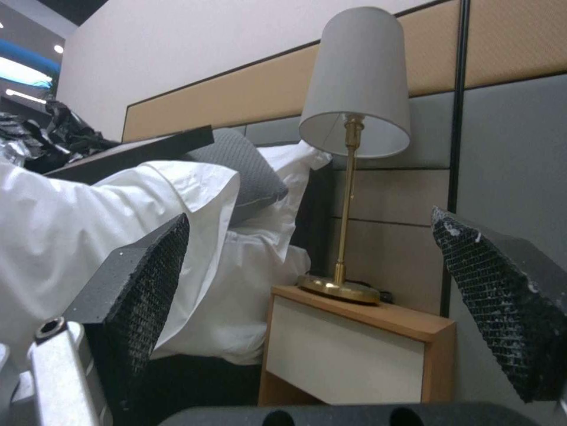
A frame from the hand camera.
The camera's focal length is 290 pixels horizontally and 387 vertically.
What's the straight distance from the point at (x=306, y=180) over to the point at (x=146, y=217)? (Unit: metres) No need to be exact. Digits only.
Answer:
0.56
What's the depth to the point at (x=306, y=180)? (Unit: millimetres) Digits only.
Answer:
946
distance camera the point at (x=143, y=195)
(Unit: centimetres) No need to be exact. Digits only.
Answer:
50
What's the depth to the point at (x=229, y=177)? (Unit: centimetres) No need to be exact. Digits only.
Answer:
56
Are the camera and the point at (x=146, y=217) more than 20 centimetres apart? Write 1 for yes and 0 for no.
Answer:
1
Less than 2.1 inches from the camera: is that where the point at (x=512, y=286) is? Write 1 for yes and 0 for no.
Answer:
0
